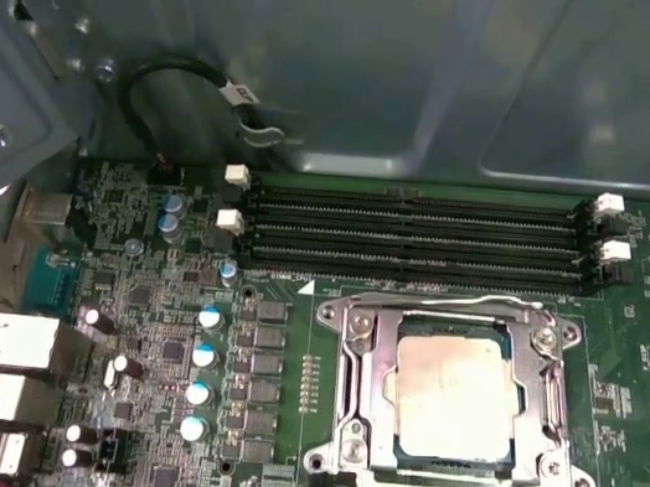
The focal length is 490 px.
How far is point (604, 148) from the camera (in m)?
0.18
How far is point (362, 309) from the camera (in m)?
0.19
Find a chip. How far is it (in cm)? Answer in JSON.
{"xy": [257, 451], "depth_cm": 17.3}
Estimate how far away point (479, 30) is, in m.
0.14
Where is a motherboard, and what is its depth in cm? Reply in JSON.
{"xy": [232, 315], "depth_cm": 19.3}
